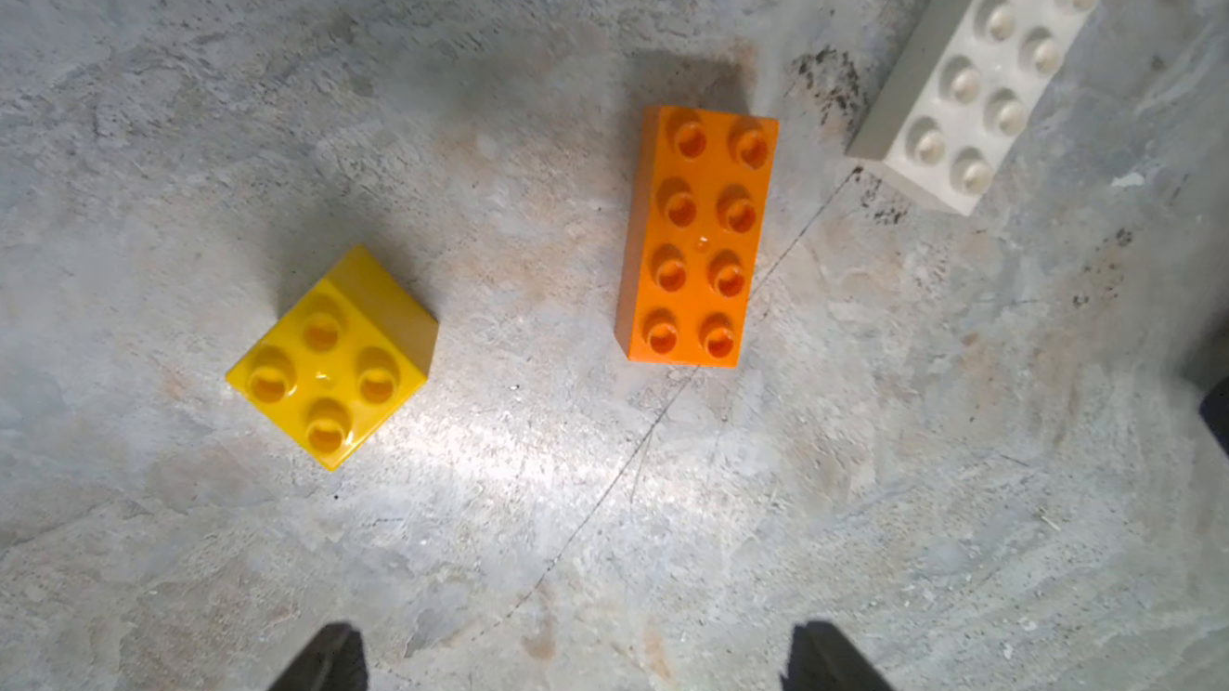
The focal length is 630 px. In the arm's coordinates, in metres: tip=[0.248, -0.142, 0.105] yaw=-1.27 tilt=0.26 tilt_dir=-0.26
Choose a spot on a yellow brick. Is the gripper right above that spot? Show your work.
Yellow brick: pixel (342, 362)
Spot straight below the gripper: (531, 387)
Error right in the picture ≈ -0.044 m
Error up in the picture ≈ 0.024 m
Picture right, in the arm's axes = (cos(yaw), sin(yaw)) = (cos(-1.27), sin(-1.27)) = (0.296, -0.955)
Picture up, in the arm's axes = (-sin(yaw), cos(yaw)) = (0.955, 0.296)
Move = error right × picture right + error up × picture up = -0.044 × (0.296, -0.955) + 0.024 × (0.955, 0.296) = (0.010, 0.049) m
Target = tip + move = (0.248, -0.142) + (0.010, 0.049) = (0.258, -0.093) m
Distance to move = √(0.010² + 0.049²) = 0.050 m
Lined up (within 0.02 m)? 0.050 ≥ 0.02, so no
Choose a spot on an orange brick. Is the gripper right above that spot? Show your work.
Orange brick: pixel (707, 153)
Spot straight below the gripper: (531, 387)
Error right in the picture ≈ 0.045 m
Error up in the picture ≈ 0.065 m
Picture right, in the arm's axes = (cos(yaw), sin(yaw)) = (cos(-1.27), sin(-1.27)) = (0.296, -0.955)
Picture up, in the arm's axes = (-sin(yaw), cos(yaw)) = (0.955, 0.296)
Move = error right × picture right + error up × picture up = 0.045 × (0.296, -0.955) + 0.065 × (0.955, 0.296) = (0.075, -0.024) m
Target = tip + move = (0.248, -0.142) + (0.075, -0.024) = (0.323, -0.166) m
Distance to move = √(0.075² + (-0.024)²) = 0.079 m
Lined up (within 0.02 m)? 0.079 ≥ 0.02, so no
